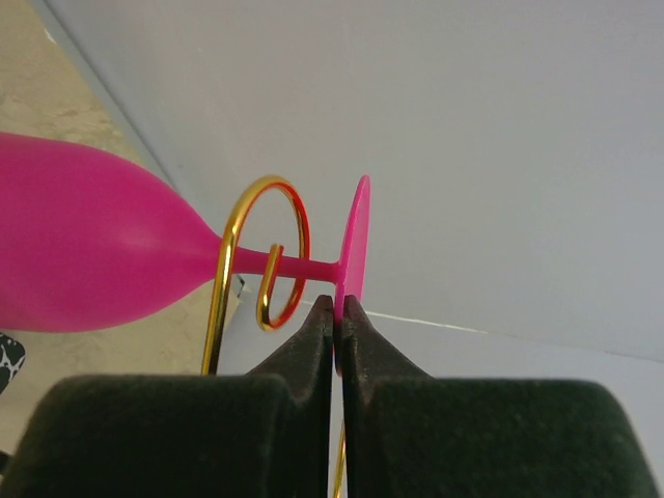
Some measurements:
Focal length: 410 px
Q1. Which of the spot at pixel 541,234 and the spot at pixel 536,63 is the camera farther from?
A1. Comparing the spot at pixel 541,234 with the spot at pixel 536,63, the object at greater depth is the spot at pixel 541,234.

Q2. What distance separates the spot at pixel 48,234 from the camera?
A2. The depth of the spot at pixel 48,234 is 14.0 centimetres.

Q3. Compute the norm of the vector from the spot at pixel 141,227 to the spot at pixel 541,234.
A3. From the spot at pixel 141,227 to the spot at pixel 541,234 it is 36.2 centimetres.

Q4. What distance separates the spot at pixel 395,193 from the camera?
A4. The scene depth at the spot at pixel 395,193 is 40.5 centimetres.

Q5. How far away does the spot at pixel 85,389 sit from the point where this was shot?
A5. The estimated depth of the spot at pixel 85,389 from the camera is 3.4 centimetres.

Q6. Where along the depth axis is the spot at pixel 141,227, counting from the camera?
A6. The spot at pixel 141,227 is at a depth of 14.8 centimetres.

Q7. Looking at this photo, what's the depth of the spot at pixel 21,275?
A7. Judging by eye, the spot at pixel 21,275 is 13.9 centimetres from the camera.

